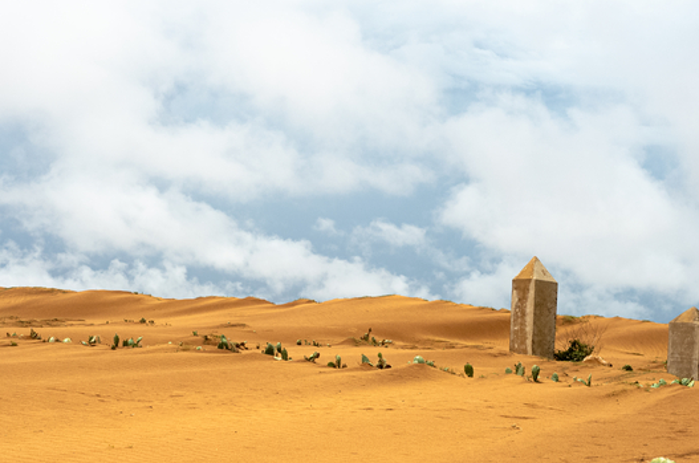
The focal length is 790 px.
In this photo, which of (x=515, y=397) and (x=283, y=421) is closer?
(x=283, y=421)

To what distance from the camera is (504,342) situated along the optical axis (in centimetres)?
1978

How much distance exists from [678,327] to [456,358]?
11.6ft

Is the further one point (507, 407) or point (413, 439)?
point (507, 407)

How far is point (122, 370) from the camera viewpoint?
31.3 ft

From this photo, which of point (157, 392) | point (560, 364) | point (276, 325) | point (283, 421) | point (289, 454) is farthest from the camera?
point (276, 325)

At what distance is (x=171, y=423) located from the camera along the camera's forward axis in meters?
6.92

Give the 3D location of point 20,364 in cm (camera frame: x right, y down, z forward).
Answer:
(-420, 169, 952)

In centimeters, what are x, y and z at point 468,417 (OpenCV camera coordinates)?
(115, 183, 777)

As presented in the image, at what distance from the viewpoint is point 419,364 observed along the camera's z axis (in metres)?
10.6

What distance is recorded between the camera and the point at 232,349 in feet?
38.0

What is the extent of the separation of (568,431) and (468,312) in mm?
15723

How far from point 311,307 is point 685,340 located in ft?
40.3

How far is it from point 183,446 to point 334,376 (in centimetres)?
393

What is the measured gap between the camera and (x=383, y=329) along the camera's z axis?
19.5 m

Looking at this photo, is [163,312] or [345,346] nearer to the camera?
[345,346]

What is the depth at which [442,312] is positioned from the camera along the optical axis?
22.8 m

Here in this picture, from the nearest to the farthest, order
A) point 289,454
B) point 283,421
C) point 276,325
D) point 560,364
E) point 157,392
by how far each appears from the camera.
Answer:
1. point 289,454
2. point 283,421
3. point 157,392
4. point 560,364
5. point 276,325

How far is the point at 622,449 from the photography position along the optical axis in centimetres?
668

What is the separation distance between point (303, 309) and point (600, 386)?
1403 centimetres

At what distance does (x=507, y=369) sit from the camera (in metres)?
11.3

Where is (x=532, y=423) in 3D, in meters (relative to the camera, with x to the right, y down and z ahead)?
(1.72, 1.84, 7.64)

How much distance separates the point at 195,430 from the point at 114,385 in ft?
7.99
